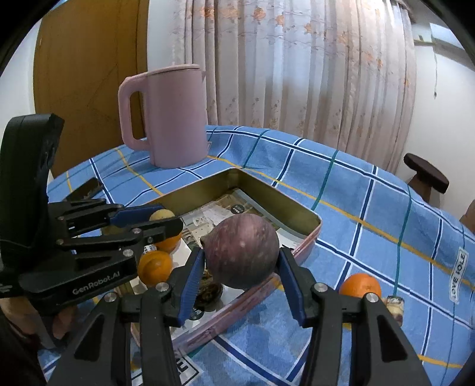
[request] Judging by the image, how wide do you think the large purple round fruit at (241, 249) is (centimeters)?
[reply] 4.7
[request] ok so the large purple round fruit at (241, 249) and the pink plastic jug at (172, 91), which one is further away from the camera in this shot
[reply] pink plastic jug
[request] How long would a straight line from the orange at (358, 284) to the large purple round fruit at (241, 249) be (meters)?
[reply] 0.121
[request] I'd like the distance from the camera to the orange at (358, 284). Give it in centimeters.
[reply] 12.7
